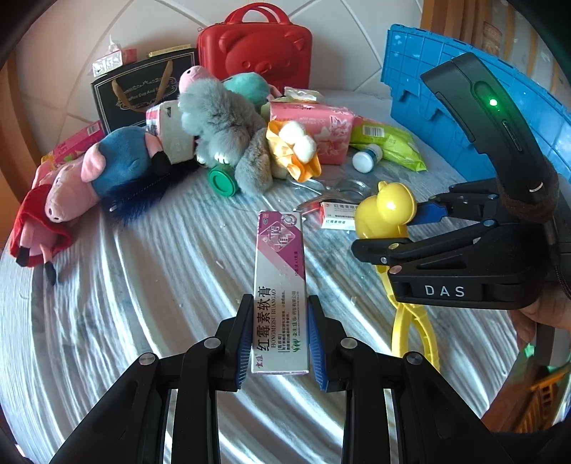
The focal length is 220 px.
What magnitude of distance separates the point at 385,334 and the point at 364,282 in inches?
2.24

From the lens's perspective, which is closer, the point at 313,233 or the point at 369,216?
the point at 369,216

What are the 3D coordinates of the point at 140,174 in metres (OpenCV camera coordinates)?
(-0.186, -0.091, 0.235)

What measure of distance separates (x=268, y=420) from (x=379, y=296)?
15.3 centimetres

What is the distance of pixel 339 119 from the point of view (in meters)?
0.260

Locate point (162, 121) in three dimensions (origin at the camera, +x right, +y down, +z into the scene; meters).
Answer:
(-0.156, -0.160, 0.224)

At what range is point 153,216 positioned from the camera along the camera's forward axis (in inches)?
9.73

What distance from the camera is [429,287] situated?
88mm

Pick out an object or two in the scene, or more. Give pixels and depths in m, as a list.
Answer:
- ointment box [280,296]: 0.115 m
- blue crate [425,92]: 0.340 m
- cloth [118,303]: 0.173 m

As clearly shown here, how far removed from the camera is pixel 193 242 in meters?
0.226

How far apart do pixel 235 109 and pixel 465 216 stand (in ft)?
0.849

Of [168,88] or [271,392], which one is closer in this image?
[271,392]

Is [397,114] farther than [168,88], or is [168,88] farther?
[397,114]

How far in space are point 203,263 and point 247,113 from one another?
0.187 metres

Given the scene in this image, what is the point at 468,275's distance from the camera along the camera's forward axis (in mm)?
70

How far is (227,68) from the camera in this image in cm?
39.1

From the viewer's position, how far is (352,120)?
26.2cm

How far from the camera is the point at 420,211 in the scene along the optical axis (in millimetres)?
160
